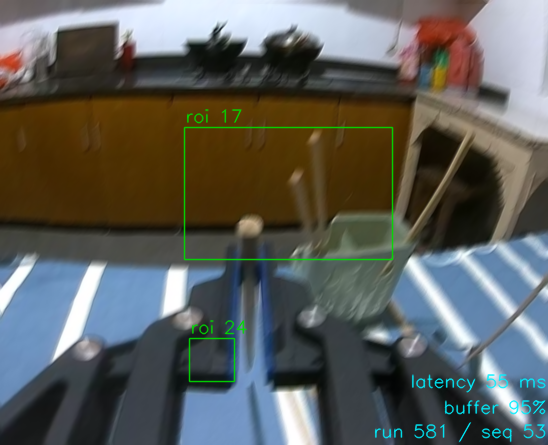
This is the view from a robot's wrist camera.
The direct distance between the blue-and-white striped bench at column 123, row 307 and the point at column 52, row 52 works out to 1.90 meters.
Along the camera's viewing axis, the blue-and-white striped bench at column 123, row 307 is 0.40 meters out.
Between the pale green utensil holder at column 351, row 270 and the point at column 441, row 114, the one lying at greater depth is the point at column 441, row 114.
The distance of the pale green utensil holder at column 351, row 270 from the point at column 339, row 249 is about 0.06 meters.
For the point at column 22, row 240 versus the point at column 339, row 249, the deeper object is the point at column 22, row 240.
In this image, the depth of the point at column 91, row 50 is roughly 1.46 meters.
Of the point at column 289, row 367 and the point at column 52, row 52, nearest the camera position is the point at column 289, row 367.
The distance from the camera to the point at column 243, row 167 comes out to 1.49 meters.
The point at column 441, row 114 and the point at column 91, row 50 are 1.87 meters apart.
